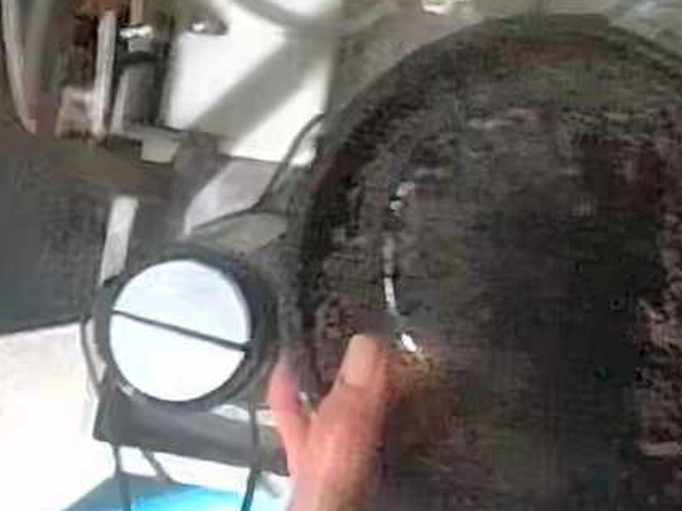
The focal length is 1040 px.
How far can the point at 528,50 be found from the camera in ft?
1.27

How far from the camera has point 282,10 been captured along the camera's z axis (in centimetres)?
58.2

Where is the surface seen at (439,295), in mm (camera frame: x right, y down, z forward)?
(41, 17, 429)

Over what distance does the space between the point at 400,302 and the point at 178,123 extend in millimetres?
219

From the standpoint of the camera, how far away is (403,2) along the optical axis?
567 millimetres

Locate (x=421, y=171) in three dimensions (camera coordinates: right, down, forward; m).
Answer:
(0.034, -0.035, 0.428)

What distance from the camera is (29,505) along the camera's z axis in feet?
4.76

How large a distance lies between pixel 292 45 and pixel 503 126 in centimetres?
20.1

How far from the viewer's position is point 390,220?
429 mm

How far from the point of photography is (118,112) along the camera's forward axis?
584mm

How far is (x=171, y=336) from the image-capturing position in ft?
1.50

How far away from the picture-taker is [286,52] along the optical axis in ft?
1.92

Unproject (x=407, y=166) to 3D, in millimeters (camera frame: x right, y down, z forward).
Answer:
(27, -36, 418)

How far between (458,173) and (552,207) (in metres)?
0.04

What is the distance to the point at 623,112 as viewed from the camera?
38.9 cm
